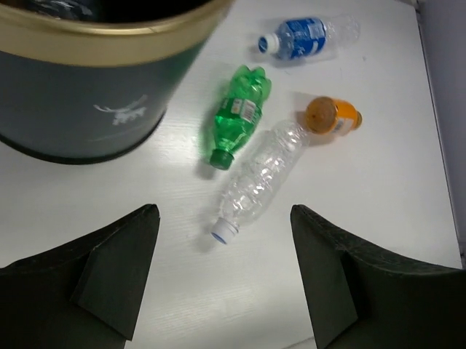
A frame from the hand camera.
Question: To tap the blue-labelled bottle seen at (316, 38) on the edge nearest to the gripper, which edge should the gripper aim for, left or right as seen by the camera?
[A] right [B] left
Answer: B

Question: If the items were listed from top to bottom as they appear in the image, would the orange-filled bottle seen at (329, 115) come before the blue-labelled bottle seen at (316, 38)?
[A] yes [B] no
Answer: B

Question: After img = np.flipud(img), which side of the orange-filled bottle seen at (329, 115) is the green bottle seen at (238, 115) on, right or left?
[A] right [B] left
Answer: B

Question: If the orange-filled bottle seen at (329, 115) were knocked straight sideways toward the farther of the photo's left and right edges, which edge would it head for, left or right?
[A] left [B] right
Answer: A

Question: With y growing downward, would a filter keeping objects whose y is greater than the y of the blue-labelled bottle seen at (316, 38) keep the green bottle seen at (238, 115)?
[A] no [B] yes
Answer: B

Question: In the camera image, which side of the blue-labelled bottle seen at (316, 38), right or left, is the one nearer the gripper?
[A] right [B] left
Answer: B

